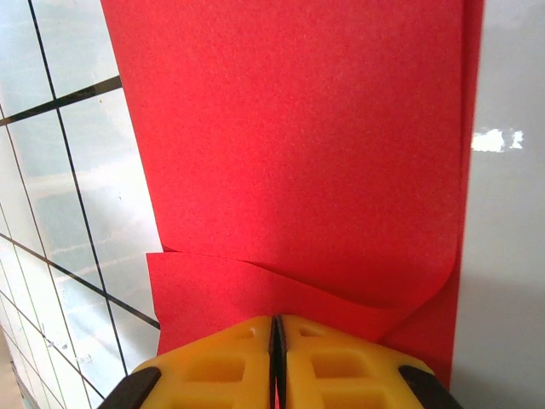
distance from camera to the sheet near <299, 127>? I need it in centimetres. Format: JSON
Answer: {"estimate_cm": 7.2}
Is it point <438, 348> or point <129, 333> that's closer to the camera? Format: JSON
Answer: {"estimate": "point <438, 348>"}
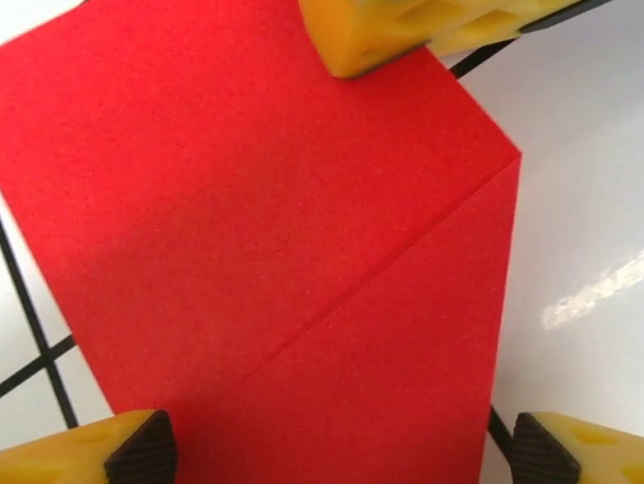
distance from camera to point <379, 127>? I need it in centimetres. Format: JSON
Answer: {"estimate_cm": 10.5}
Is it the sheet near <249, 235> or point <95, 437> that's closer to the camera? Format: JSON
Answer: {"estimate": "point <95, 437>"}
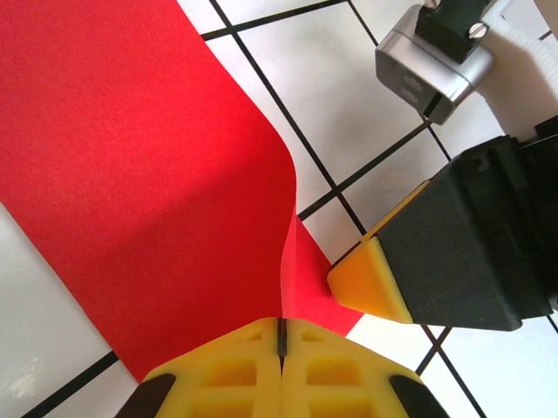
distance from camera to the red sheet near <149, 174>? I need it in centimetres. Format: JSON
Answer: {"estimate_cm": 13.9}
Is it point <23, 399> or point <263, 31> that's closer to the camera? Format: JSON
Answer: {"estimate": "point <23, 399>"}
